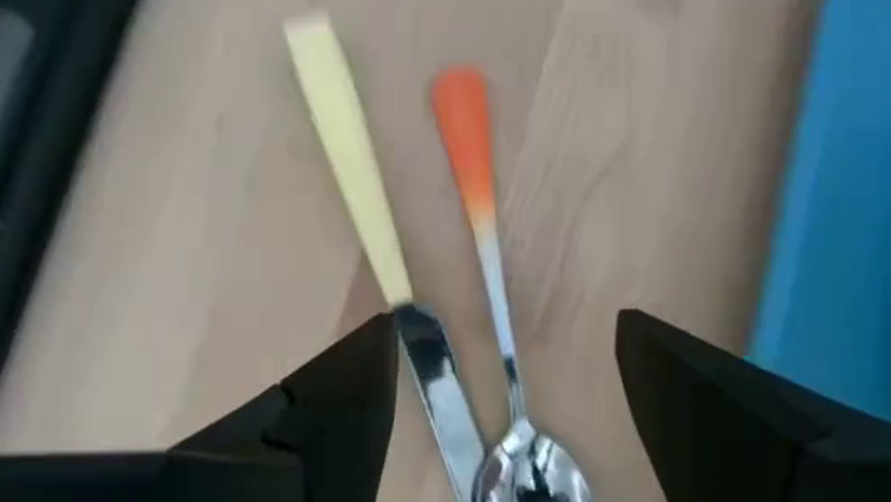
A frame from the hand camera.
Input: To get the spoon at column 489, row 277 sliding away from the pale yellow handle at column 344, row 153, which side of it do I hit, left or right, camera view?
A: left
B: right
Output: A: left
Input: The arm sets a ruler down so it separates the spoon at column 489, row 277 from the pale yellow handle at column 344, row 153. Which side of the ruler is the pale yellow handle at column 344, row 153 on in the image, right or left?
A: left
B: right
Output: A: left
